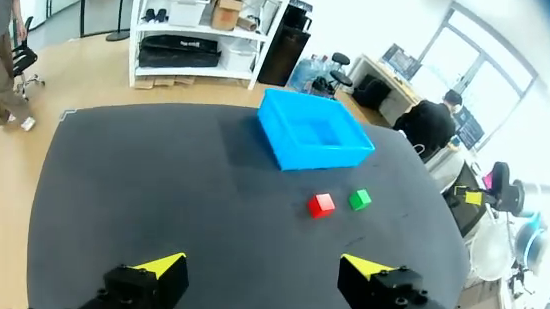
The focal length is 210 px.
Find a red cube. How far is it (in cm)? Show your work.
Position in the image: (320, 205)
Edges: (309, 210), (332, 200)
Span in the image = sqrt((332 - 309)**2 + (210 - 200)**2) = 25 px
Actual span ~ 4.3 cm
Distance from the camera = focal length * actual span / span in the image = 210 * 4.3 / 25 = 36.1 cm
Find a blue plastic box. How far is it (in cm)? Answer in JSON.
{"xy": [311, 131], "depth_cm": 48.7}
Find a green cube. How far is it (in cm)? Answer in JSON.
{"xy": [360, 200], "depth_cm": 37.6}
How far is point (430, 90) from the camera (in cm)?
210.3
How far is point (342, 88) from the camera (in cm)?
262.4
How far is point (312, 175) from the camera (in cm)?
40.4
